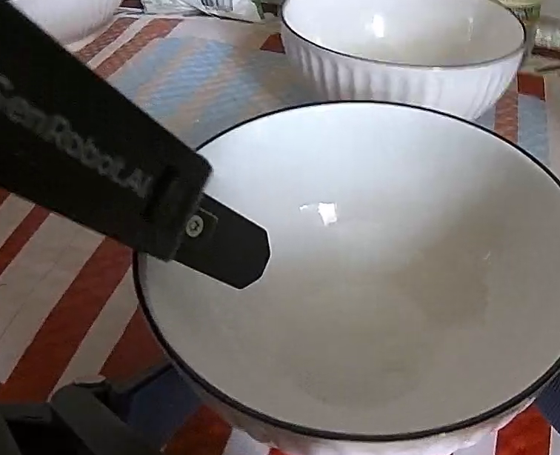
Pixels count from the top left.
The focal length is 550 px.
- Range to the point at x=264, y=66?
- I'd estimate 325mm.
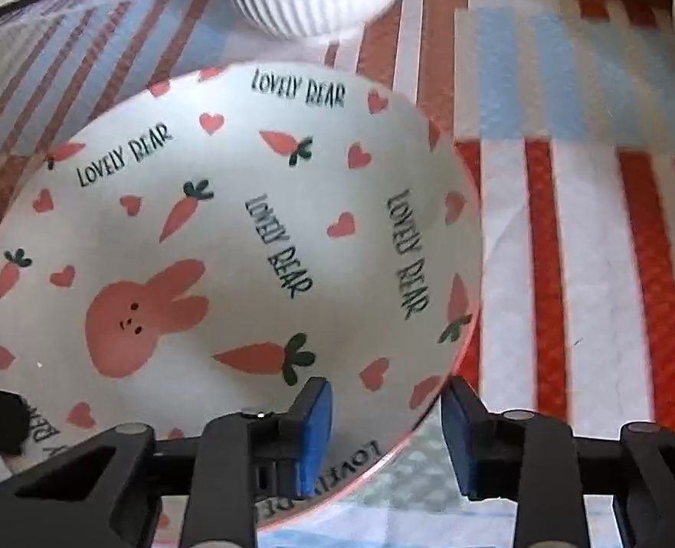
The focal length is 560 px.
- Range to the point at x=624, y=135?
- I'd estimate 254mm.
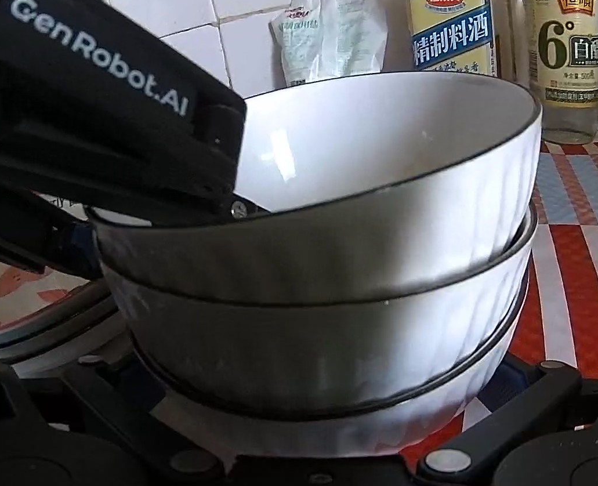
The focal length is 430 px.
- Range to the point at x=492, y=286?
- I'd estimate 72mm.
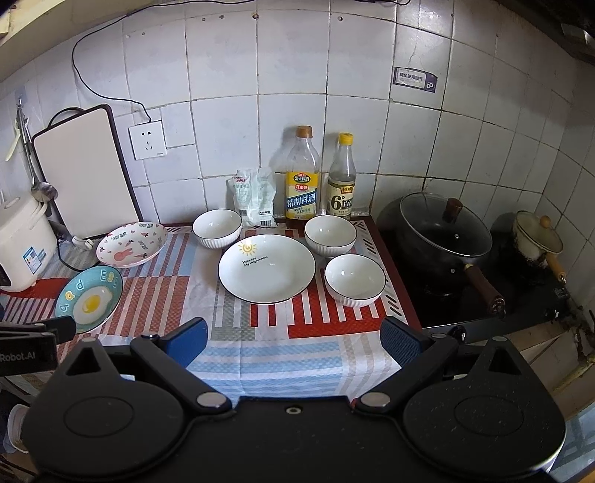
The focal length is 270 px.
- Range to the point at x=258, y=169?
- I'd estimate 649mm.
